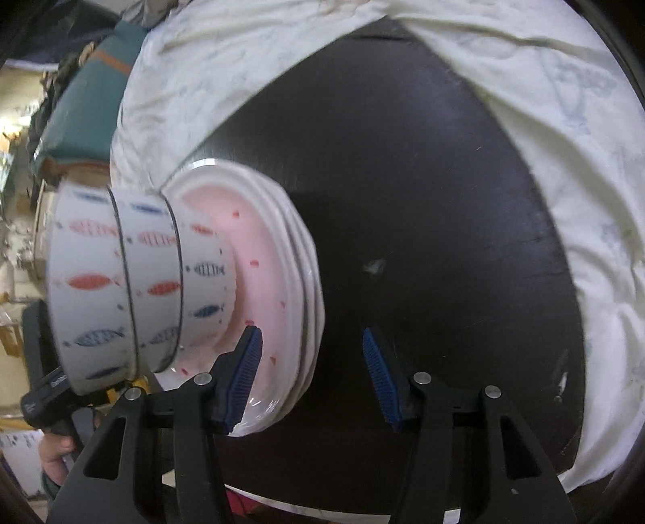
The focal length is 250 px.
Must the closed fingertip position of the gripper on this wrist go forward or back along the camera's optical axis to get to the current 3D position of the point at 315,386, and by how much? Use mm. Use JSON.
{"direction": "forward", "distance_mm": 28}

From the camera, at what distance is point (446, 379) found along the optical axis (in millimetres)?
115

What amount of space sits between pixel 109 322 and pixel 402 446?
176 millimetres

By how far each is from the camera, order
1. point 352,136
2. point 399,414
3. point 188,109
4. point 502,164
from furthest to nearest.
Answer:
point 188,109, point 352,136, point 502,164, point 399,414

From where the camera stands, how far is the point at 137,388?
6.3 centimetres

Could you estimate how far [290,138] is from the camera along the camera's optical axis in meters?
0.165

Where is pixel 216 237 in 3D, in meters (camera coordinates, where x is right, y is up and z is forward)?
(-0.055, 0.018, 0.133)

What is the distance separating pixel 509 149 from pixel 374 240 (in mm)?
101

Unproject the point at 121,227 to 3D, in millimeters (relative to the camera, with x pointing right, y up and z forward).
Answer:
(-77, 16, 77)

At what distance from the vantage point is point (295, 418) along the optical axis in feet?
0.548

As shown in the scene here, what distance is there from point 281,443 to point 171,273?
17.2cm

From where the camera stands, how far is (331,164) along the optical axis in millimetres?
149

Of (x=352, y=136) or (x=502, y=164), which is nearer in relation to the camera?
(x=502, y=164)

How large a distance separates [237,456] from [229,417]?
226mm

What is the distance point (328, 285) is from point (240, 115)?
0.176 meters

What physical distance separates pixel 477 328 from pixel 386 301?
0.178 ft

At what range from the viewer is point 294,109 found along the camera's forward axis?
16.4 cm

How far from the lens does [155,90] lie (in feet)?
0.982

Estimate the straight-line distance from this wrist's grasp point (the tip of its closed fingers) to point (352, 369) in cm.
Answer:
3.8

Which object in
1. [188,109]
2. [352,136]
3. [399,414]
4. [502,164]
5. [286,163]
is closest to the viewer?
[399,414]

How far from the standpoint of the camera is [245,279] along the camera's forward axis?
0.529 feet

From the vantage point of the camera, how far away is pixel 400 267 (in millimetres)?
130

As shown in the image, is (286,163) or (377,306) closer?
(377,306)

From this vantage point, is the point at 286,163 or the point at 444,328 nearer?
the point at 444,328

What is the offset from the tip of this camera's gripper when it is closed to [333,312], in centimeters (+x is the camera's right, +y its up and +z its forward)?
(1.2, 1.0, 2.1)

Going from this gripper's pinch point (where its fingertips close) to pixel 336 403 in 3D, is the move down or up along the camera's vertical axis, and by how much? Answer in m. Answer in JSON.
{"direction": "down", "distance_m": 0.055}

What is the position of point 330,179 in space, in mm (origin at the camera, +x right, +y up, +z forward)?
(11, 56, 150)
